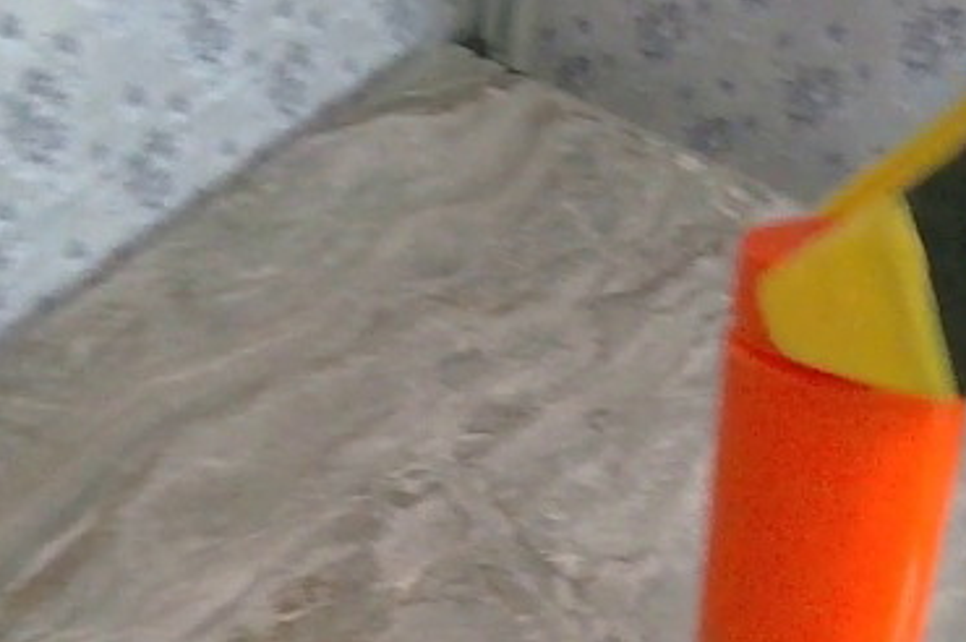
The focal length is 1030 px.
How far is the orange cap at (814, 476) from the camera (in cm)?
21.0
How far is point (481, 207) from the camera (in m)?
0.623
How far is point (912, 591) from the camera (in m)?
0.218
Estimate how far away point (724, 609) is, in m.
0.234
